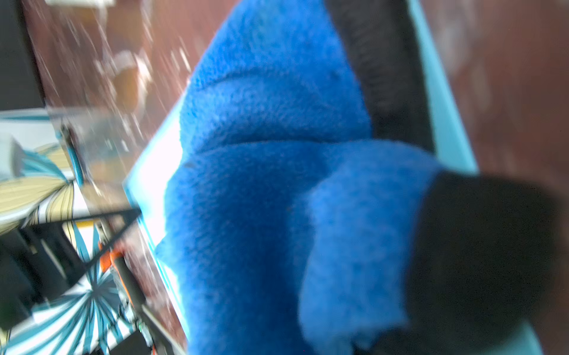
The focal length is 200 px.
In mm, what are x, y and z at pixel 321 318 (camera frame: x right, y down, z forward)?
(11, 34, 51)

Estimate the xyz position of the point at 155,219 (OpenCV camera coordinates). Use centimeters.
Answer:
(-12.8, 4.3, 20.5)

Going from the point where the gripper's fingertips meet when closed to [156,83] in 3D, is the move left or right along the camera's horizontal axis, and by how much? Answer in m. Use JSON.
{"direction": "left", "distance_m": 0.080}

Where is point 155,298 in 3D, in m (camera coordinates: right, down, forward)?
(-0.201, 0.187, 0.321)

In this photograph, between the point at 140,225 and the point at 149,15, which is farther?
the point at 140,225

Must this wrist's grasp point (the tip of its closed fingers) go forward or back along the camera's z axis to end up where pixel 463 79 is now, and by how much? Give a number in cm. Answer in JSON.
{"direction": "back", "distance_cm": 4.8}

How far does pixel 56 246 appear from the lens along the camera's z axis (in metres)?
0.168

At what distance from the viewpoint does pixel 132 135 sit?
0.178 meters

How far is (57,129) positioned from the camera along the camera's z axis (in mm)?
449

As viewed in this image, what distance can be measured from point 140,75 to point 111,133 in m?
0.116

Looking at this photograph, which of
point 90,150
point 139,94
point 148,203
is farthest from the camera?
point 90,150

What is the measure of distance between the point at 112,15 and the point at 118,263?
395mm

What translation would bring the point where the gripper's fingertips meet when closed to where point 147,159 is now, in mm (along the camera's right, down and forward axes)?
(-115, -63, 77)

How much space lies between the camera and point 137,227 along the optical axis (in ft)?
0.862

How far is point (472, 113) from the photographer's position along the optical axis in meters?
0.048

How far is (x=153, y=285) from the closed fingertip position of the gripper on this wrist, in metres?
0.305

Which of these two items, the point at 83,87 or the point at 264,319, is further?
the point at 83,87

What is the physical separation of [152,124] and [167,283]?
0.658 feet

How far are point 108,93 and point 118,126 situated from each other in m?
0.029

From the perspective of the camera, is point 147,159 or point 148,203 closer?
point 147,159

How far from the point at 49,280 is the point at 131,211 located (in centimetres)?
7.3

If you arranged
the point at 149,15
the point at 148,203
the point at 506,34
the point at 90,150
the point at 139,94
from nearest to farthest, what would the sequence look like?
the point at 506,34, the point at 149,15, the point at 139,94, the point at 148,203, the point at 90,150

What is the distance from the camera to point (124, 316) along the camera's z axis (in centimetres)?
41.7

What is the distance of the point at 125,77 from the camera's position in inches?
6.02

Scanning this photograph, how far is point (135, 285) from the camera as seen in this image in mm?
369

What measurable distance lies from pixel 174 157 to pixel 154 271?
8.43 inches

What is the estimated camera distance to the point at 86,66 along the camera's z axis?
0.199 m
